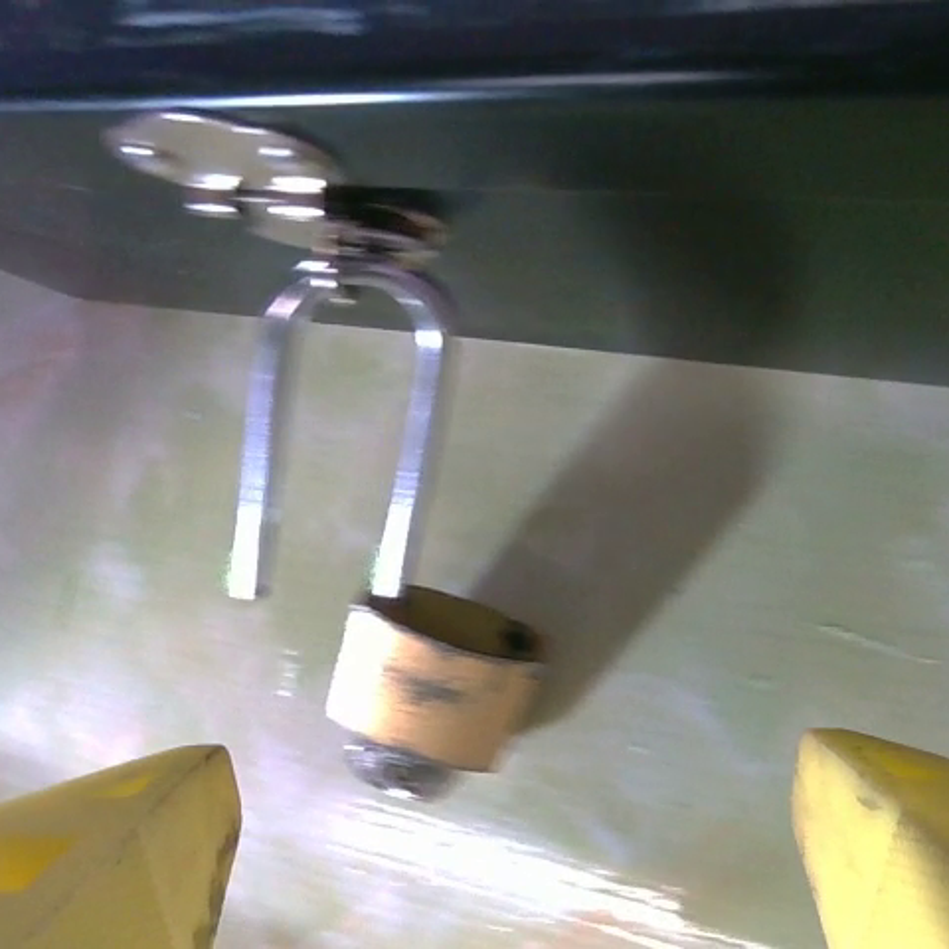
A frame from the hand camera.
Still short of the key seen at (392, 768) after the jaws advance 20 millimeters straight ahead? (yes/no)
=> yes
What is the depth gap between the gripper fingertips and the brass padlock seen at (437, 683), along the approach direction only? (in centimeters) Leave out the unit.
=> 2.6
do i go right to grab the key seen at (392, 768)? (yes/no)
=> no
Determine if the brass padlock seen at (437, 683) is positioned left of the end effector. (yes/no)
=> yes
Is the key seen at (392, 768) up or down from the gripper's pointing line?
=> down
